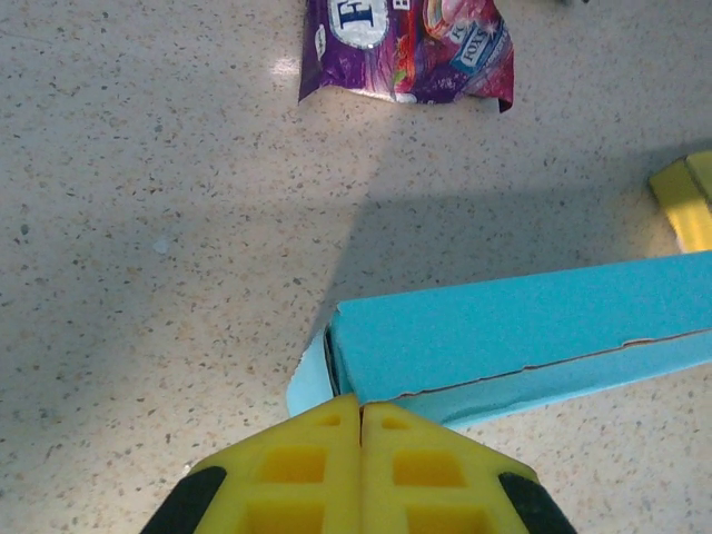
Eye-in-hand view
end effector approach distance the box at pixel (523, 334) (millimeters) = 28
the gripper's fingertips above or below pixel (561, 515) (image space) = above
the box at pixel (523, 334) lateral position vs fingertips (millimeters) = right by 43
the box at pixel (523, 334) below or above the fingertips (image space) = above
